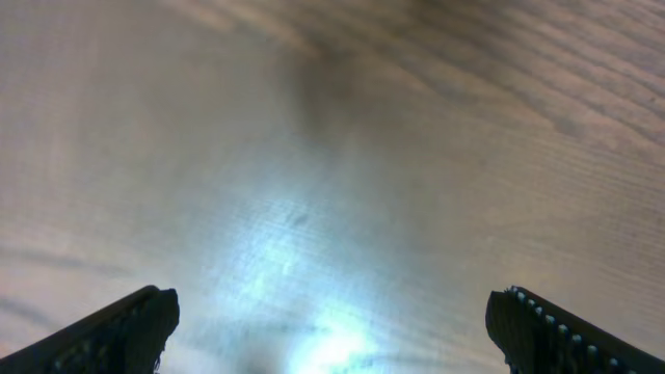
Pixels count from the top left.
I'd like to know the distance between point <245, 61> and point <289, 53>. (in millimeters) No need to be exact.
29

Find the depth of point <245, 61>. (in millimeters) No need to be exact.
220

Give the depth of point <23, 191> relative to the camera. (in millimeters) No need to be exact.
235

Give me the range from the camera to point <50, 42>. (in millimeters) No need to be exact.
220

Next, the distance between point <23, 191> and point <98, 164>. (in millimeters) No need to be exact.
59

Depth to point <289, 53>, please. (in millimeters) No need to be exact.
219

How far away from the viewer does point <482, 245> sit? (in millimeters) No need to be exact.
236

